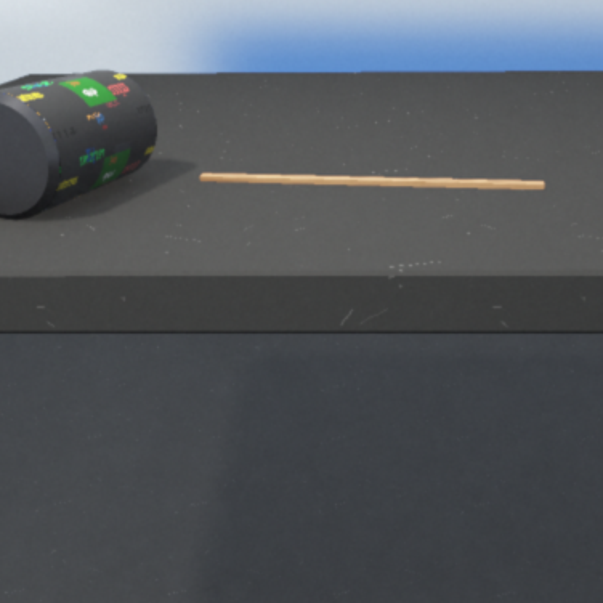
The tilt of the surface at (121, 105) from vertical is 31 deg.
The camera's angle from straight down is 70 deg.
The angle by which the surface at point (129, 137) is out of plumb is 2 deg.
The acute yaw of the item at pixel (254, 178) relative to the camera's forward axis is 81 deg.
